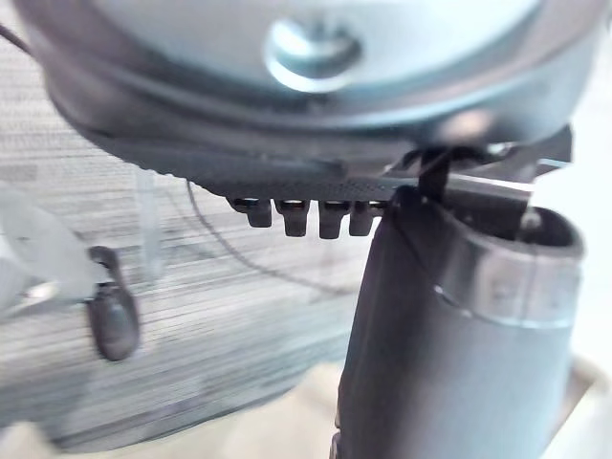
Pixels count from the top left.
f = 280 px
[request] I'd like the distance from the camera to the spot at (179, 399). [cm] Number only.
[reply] 58.7
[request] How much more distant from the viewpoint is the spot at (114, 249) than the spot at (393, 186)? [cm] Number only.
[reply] 44.7
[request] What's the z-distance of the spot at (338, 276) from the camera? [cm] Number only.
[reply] 72.0
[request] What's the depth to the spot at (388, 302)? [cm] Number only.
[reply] 5.9
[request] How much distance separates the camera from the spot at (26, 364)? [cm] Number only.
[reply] 48.2
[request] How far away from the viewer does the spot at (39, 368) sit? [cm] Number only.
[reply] 49.1
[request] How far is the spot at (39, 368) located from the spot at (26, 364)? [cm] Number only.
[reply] 2.1
